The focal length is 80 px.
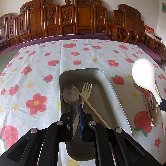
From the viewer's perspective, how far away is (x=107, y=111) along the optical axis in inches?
8.06

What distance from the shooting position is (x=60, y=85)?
19.2 cm

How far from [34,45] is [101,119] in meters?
0.624

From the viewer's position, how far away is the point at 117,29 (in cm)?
79.0

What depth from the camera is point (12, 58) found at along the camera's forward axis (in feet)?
1.266

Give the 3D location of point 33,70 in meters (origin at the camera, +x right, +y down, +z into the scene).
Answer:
(-0.204, -0.052, 0.301)

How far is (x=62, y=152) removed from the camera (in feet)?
0.429

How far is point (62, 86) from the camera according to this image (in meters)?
0.218

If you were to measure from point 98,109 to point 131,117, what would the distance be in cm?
10.2

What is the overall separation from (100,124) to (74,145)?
0.388ft

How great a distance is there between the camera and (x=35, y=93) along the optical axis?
227 millimetres

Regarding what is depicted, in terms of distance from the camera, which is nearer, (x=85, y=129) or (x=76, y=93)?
(x=85, y=129)

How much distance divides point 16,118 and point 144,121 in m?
0.368

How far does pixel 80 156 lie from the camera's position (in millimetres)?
125

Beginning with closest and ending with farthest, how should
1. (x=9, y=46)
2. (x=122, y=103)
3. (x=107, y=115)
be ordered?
(x=107, y=115) < (x=122, y=103) < (x=9, y=46)

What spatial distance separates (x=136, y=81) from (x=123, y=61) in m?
0.280

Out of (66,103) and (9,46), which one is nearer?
(66,103)

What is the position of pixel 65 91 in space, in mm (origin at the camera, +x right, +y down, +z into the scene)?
(-45, 22, 211)

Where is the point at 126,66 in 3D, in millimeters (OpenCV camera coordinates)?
(207, -78, 354)

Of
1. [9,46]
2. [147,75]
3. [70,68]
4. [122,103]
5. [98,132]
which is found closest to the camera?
[98,132]

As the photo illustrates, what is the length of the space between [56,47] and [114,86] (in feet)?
1.264

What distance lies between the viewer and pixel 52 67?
315mm

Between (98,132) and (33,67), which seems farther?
(33,67)
